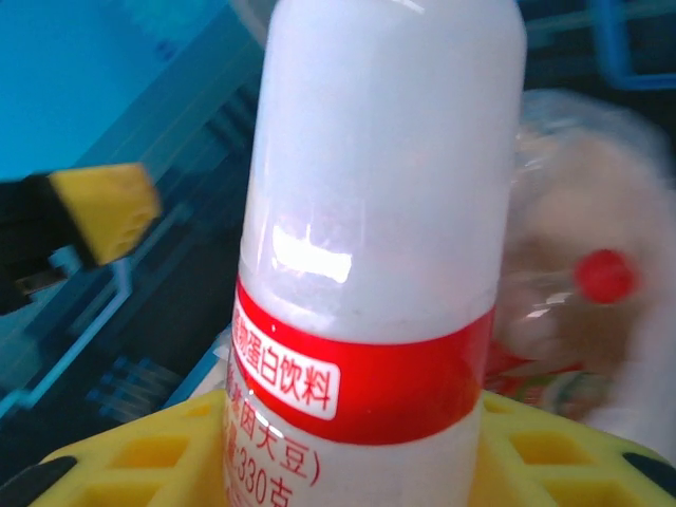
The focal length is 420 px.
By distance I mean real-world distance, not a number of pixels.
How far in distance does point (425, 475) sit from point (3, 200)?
254 mm

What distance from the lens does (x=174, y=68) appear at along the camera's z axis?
0.701 meters

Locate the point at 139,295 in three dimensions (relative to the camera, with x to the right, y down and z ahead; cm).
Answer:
(-37.3, 7.0, 76.9)

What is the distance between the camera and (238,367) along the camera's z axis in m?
0.068

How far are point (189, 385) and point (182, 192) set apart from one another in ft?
1.294

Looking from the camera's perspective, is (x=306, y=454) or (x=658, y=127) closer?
(x=306, y=454)

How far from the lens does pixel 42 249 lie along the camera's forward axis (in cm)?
23.0

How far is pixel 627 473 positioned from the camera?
5.7cm

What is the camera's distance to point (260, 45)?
30.31 inches

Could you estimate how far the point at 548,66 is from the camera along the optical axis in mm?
483

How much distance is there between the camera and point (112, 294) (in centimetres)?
74.0

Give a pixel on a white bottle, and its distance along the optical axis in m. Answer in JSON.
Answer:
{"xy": [380, 211], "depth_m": 0.055}

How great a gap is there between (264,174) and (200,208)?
0.775m

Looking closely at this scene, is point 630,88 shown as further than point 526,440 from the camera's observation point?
Yes

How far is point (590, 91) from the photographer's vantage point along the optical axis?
1.556 feet

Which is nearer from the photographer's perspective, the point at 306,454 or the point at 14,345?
the point at 306,454

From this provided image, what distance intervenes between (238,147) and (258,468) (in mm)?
797

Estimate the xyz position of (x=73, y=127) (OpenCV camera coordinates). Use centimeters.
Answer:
(-41.9, -20.5, 64.3)
